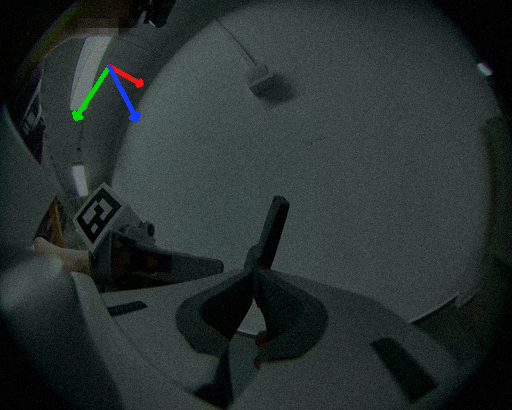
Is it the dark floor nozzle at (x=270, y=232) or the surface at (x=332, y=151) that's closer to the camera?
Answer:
The dark floor nozzle at (x=270, y=232).
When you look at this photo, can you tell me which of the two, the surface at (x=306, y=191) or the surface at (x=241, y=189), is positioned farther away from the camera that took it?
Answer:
The surface at (x=241, y=189).
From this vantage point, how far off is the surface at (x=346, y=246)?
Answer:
Around 315 millimetres.
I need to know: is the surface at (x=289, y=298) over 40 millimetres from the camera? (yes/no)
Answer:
Yes.
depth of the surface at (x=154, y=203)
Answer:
Around 705 millimetres.
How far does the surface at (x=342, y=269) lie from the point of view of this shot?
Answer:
Around 329 millimetres.
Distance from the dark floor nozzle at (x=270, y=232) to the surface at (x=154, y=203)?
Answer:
Around 897 millimetres.
